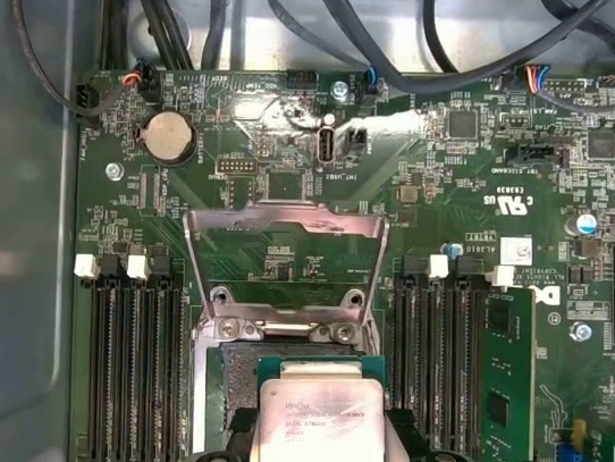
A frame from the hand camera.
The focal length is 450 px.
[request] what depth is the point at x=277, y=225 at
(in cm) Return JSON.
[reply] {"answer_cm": 18.8}
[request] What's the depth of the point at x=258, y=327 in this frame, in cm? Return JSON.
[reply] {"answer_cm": 17.9}
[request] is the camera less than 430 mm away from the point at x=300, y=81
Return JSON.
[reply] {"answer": true}
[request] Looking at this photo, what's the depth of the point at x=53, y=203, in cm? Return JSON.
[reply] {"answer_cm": 17.6}
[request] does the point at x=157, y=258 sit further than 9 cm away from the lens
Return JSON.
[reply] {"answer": true}
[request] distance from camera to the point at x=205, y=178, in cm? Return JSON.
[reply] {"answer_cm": 18.9}
